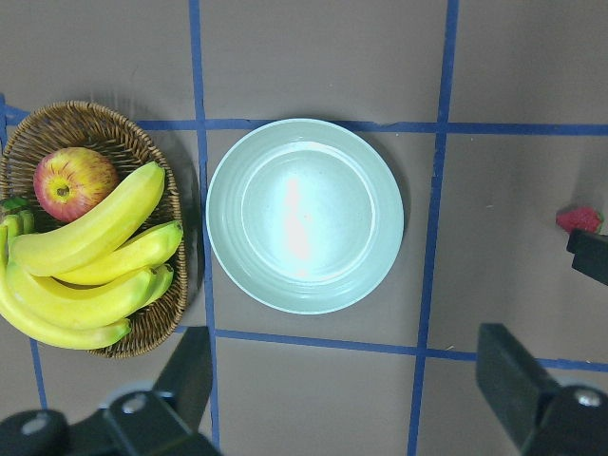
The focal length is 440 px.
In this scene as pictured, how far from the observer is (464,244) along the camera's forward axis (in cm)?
44.2

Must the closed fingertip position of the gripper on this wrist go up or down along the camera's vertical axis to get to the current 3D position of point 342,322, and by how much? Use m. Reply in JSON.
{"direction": "down", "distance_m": 0.066}

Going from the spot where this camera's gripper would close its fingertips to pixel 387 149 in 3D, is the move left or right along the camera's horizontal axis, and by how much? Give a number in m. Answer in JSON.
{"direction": "right", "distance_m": 0.062}

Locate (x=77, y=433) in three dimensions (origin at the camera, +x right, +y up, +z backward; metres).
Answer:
(-0.052, -0.046, -0.097)

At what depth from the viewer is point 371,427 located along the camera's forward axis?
516 millimetres

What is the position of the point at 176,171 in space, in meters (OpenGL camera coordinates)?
(-0.144, 0.059, -0.472)

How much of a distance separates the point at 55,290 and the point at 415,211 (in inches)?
14.54

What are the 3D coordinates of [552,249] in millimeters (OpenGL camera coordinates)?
(234, -22, -430)

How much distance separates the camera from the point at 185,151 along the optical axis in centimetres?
46.5

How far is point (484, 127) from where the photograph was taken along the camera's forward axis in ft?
1.35

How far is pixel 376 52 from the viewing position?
0.41 m

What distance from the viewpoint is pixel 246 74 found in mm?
435

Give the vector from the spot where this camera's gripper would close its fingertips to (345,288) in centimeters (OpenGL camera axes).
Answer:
(2.4, -2.5, -29.8)

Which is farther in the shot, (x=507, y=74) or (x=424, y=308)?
(x=424, y=308)

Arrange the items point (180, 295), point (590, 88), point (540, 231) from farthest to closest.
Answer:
point (180, 295)
point (540, 231)
point (590, 88)

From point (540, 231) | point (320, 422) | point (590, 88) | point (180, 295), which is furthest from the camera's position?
point (320, 422)

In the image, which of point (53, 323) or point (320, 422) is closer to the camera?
point (53, 323)

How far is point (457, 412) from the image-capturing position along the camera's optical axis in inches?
19.38

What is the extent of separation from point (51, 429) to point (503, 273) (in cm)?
42.9

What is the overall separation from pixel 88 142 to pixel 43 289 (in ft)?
0.52

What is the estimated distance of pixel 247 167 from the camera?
443 mm

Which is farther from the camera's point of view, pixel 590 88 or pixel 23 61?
pixel 23 61

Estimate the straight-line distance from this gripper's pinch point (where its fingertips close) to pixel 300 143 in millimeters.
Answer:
298

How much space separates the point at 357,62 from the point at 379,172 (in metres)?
0.10

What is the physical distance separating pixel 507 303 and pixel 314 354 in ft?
0.70

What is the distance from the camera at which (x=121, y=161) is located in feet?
1.54

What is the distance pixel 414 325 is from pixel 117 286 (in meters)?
0.30
